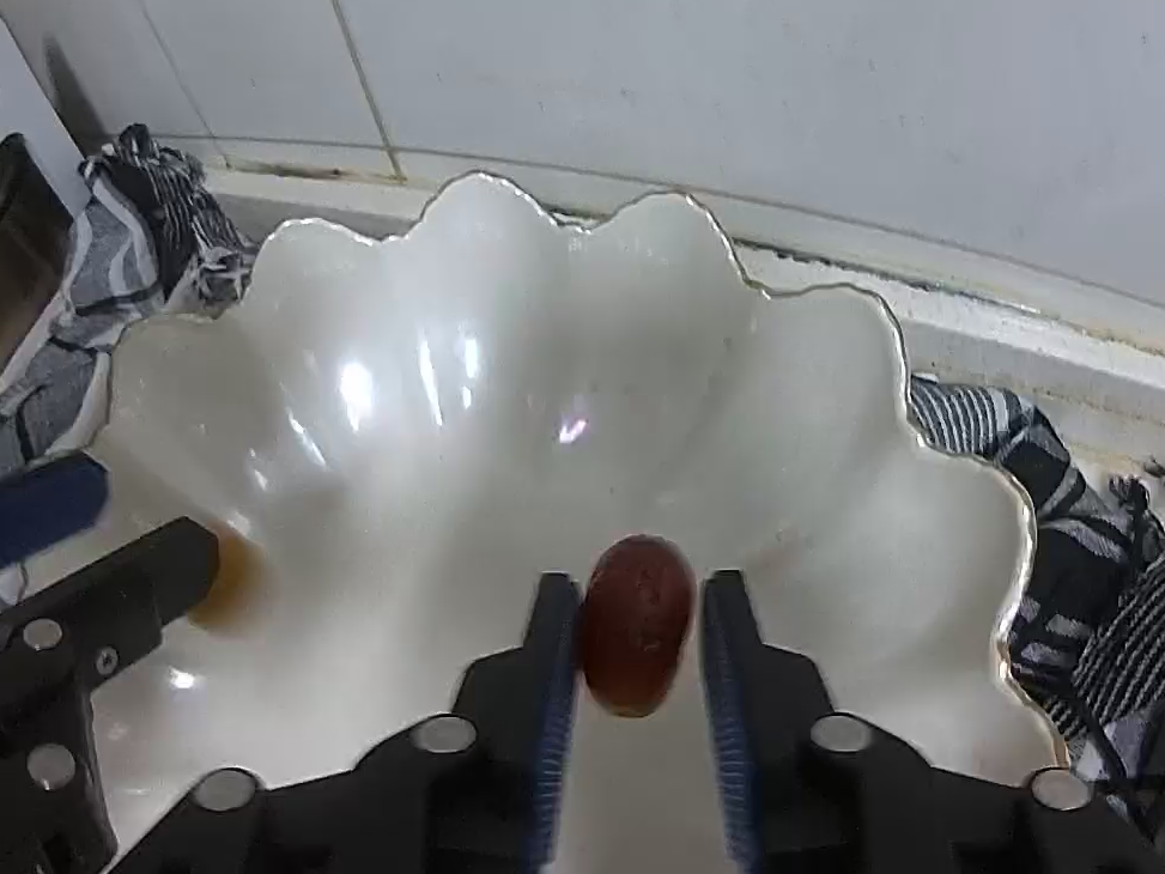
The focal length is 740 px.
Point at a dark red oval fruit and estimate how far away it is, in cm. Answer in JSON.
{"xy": [638, 626], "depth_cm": 11.2}
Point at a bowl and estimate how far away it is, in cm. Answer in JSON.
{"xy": [510, 315], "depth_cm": 22.4}
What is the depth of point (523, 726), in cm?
8.1
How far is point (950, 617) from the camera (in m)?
0.16
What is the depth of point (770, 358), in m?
0.20
